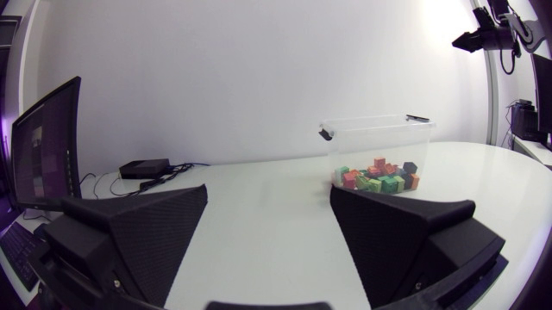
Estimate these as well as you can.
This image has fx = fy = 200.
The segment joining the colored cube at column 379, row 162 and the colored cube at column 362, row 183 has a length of 0.064 metres.
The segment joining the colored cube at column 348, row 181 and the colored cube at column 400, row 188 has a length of 0.154 metres.
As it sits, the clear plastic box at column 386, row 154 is 0.178 metres tall.
